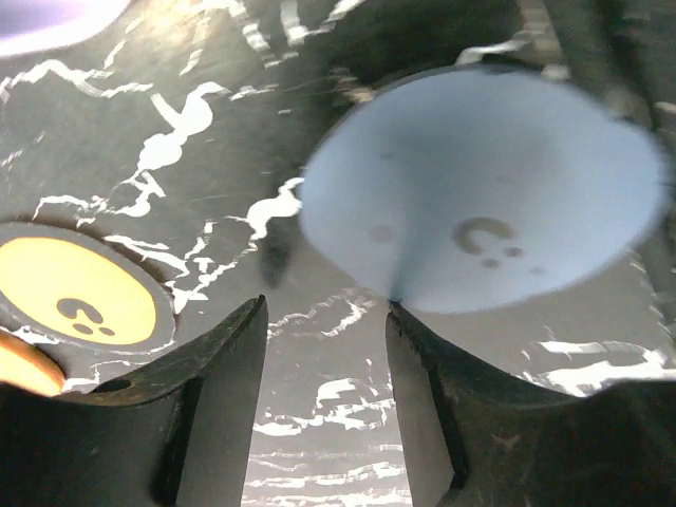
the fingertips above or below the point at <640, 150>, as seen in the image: below
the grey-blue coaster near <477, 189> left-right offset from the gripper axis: 3.8 cm right
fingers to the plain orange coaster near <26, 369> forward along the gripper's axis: 1.2 cm
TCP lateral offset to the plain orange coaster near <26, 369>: 16.0 cm left
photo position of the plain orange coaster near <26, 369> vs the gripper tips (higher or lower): lower
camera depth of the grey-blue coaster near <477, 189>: 10.0 cm
